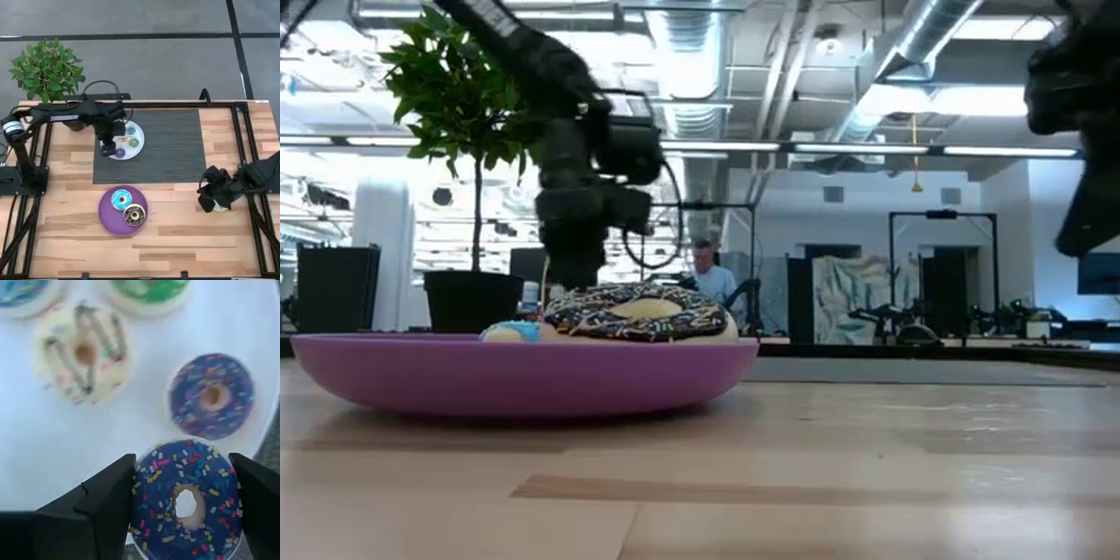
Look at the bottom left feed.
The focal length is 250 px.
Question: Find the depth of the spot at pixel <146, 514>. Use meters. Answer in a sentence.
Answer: The range from the camera to the spot at pixel <146, 514> is 0.082 m.

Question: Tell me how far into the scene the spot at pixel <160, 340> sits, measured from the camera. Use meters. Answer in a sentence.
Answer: The spot at pixel <160, 340> is at a depth of 0.135 m.

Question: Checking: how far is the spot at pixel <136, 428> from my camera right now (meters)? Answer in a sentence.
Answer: The spot at pixel <136, 428> has a depth from the camera of 0.144 m.

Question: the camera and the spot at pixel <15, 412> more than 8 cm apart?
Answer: yep

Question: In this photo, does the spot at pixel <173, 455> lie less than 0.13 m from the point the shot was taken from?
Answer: yep

